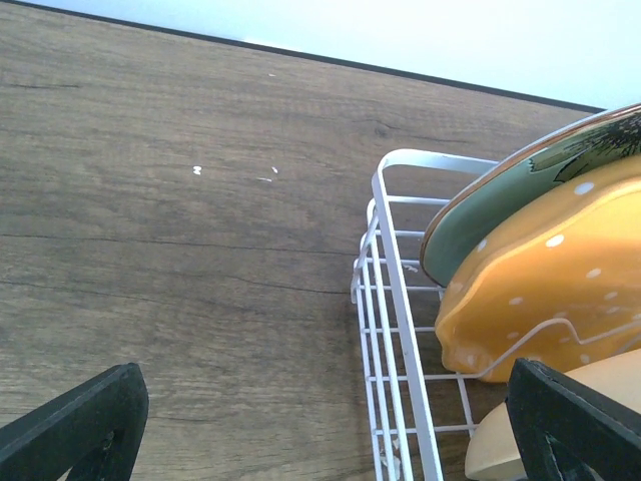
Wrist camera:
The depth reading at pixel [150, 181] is 292 millimeters.
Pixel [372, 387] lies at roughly 257 millimeters from the camera.
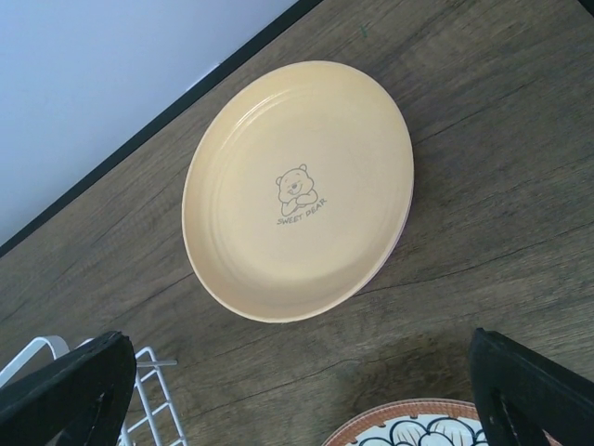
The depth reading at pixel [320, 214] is 275 millimeters.
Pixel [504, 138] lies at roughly 239 millimeters from the camera.
